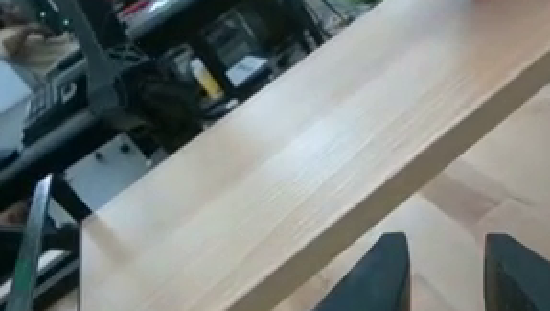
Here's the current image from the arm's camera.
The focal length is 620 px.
**Give me the depth of the spot at x=56, y=244.
A) 734 mm
B) 437 mm
C) 1235 mm
D) 2076 mm**
A)

**How far from the camera would you say the spot at x=77, y=104 is?
A) 5686 mm
B) 1253 mm
C) 588 mm
D) 2669 mm**
B)

**Depth to the spot at x=353, y=187, please.
A) 433 mm
B) 234 mm**
B)

**Tell me whether the spot at x=531, y=108 is closer to the camera than the spot at x=192, y=148.
A) Yes
B) No**
B)

**How far back from the lens is the spot at x=297, y=267?
A) 222 mm
B) 130 mm**
A)

